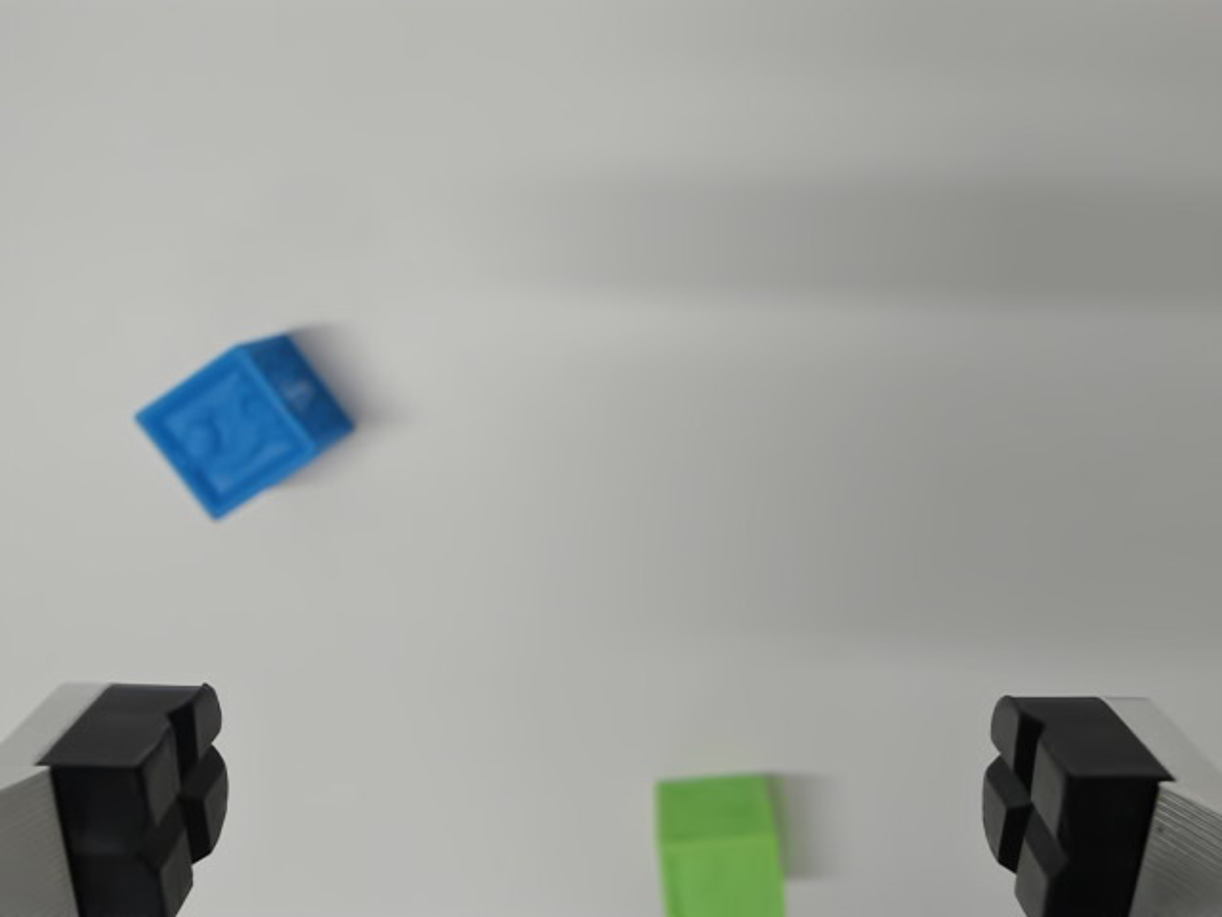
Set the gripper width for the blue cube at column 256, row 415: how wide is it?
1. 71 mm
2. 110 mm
1
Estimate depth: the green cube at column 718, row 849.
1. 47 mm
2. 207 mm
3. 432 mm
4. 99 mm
3
